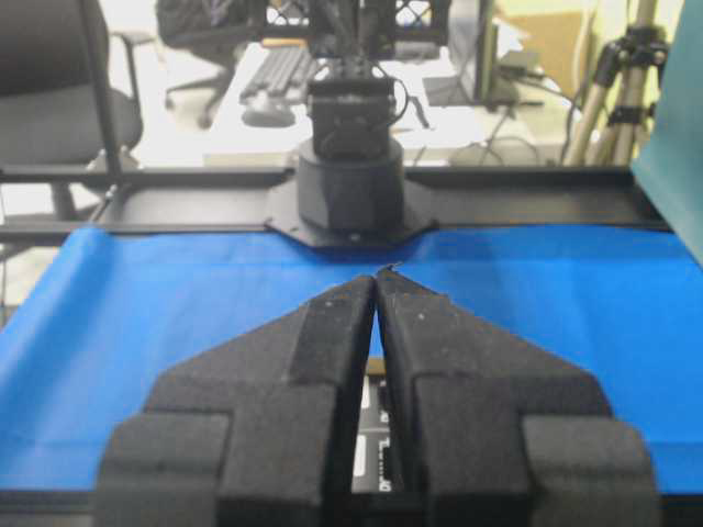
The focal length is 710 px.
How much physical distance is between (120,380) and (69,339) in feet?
0.240

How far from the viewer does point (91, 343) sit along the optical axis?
569mm

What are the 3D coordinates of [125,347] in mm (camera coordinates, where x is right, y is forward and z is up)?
(-175, 564, -58)

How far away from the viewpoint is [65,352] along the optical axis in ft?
1.829

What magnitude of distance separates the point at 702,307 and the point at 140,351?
456 mm

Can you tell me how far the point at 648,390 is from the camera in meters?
0.500

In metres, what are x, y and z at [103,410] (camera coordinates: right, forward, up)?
(-0.172, 0.503, -0.096)

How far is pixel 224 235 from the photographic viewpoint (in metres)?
0.721

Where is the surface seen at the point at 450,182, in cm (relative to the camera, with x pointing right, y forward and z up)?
(11.8, 81.4, 10.4)

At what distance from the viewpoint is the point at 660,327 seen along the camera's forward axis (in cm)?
56.3

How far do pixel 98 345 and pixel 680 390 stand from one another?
0.437 metres

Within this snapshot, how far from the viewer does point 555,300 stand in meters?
0.600

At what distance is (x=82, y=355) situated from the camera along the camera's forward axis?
21.86 inches

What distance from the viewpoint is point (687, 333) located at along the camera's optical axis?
0.556 m

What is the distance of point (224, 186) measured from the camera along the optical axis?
83.0 centimetres

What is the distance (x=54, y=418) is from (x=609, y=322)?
0.424 metres
